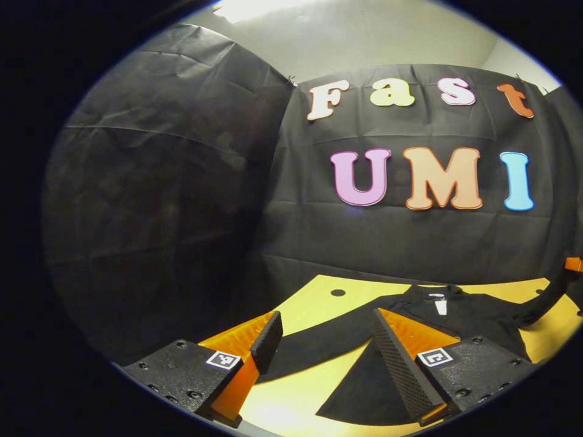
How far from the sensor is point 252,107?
0.832 m

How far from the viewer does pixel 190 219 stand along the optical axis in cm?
63.8

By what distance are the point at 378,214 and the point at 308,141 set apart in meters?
0.611

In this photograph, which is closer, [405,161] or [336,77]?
[405,161]

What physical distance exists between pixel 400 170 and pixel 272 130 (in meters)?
0.756

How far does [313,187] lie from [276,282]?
652mm

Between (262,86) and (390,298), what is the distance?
1281 mm

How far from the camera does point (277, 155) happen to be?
1.083m

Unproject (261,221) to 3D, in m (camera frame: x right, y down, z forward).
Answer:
(-0.166, 0.017, 1.045)

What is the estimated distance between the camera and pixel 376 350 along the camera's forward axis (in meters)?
0.269

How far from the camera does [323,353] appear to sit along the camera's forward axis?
29.5 centimetres

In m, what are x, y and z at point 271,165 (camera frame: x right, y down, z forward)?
(-0.124, -0.344, 1.067)

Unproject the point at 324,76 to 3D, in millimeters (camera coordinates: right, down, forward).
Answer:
(165, -1109, 969)

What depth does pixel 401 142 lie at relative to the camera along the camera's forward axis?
0.708 meters

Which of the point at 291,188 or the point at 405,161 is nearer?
the point at 405,161

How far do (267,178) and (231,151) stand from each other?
31.4 centimetres

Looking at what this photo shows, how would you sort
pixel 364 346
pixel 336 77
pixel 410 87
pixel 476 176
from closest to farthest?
pixel 364 346 → pixel 476 176 → pixel 410 87 → pixel 336 77

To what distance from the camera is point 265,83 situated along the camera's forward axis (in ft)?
2.829

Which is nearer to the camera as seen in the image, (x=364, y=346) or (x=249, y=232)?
(x=364, y=346)

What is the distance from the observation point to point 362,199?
2.729ft

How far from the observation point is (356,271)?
0.845m

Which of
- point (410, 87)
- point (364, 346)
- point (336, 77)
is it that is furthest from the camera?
point (336, 77)

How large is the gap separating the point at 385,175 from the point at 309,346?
78.9 cm
